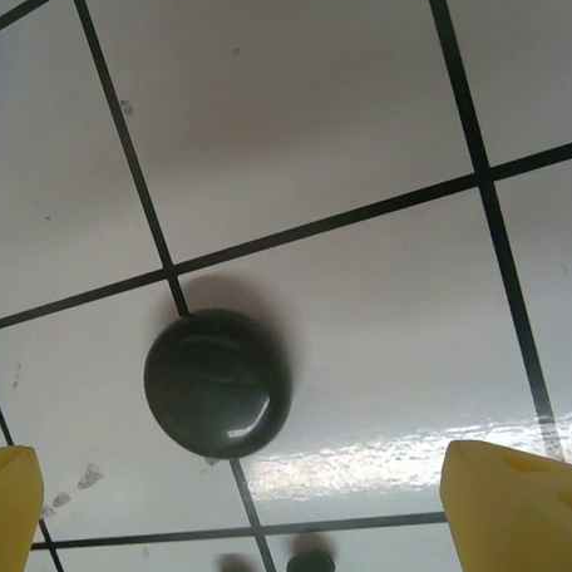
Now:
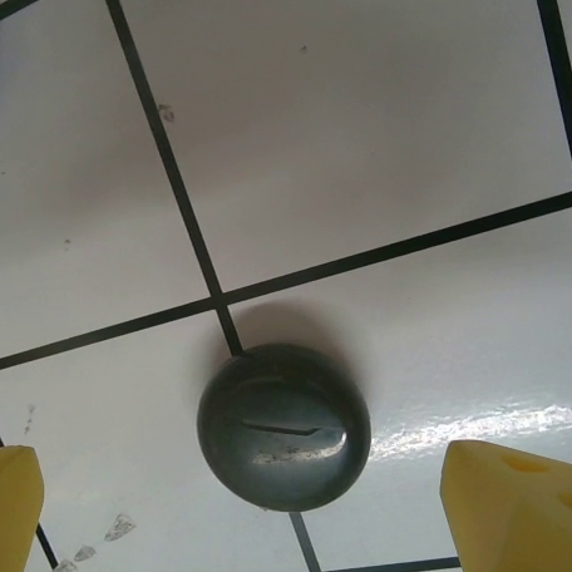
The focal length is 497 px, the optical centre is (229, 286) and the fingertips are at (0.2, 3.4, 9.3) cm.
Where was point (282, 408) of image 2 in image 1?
[215, 363]
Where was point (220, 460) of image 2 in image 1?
[160, 407]
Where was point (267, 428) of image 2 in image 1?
[202, 379]
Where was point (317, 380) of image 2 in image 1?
[247, 340]
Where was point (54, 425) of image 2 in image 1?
[37, 381]
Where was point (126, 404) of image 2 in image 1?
[94, 362]
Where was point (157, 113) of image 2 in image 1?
[119, 108]
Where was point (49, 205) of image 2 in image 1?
[34, 188]
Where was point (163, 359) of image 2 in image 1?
[124, 322]
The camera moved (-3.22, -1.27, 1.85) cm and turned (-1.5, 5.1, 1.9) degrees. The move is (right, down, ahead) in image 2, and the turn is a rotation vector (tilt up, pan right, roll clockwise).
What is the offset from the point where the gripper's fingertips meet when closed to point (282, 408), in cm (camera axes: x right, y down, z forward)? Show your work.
Match in image 1: (215, 363)
Lens distortion: small
Corrected for the turn = (215, 363) rotated by (1.5, -5.1, -1.9) degrees = (173, 351)
Shift in x = 173 - 282 = -109 px
Pixels from centre = 173 - 229 = -56 px
Depth = (focal length × move right - pixels from centre × move ahead) / shift = (497 × (-3.22) - (-56) × 1.85) / (-109) = (-1600.34 - (-103.6)) / (-109) = -1496.74 / (-109) = 13.7 cm
Right of the camera = (x - centre x) × depth / focal length = (282 - 229) × 13.7 / 497 = 1.5 cm
Down from the camera = (y - centre y) × depth / focal length = (408 - 286) × 13.7 / 497 = 3.4 cm
From the fingertips = (right, down, depth) - fingertips = (1.5, 3.4, 13.7) - (0.2, 3.4, 9.3) = (1.3, 0.0, 4.4) cm
Between the fingers? no
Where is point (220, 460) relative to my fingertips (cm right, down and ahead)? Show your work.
Match in image 1: (160, 407)
Lens distortion: small
Corrected for the turn = (160, 407) rotated by (1.5, -5.1, -1.9) degrees = (119, 398)
Shift in x = 119 - 220 = -101 px
Pixels from centre = 119 - 229 = -110 px
Depth = (focal length × move right - pixels from centre × move ahead) / shift = (497 × (-3.22) - (-110) × 1.85) / (-101) = (-1600.34 - (-203.5)) / (-101) = -1396.84 / (-101) = 13.8 cm
Right of the camera = (x - centre x) × depth / focal length = (220 - 229) × 13.8 / 497 = -0.2 cm
Down from the camera = (y - centre y) × depth / focal length = (460 - 286) × 13.8 / 497 = 4.8 cm
From the fingertips = (right, down, depth) - fingertips = (-0.2, 4.8, 13.8) - (0.2, 3.4, 9.3) = (-0.4, 1.4, 4.5) cm
Between the fingers? no
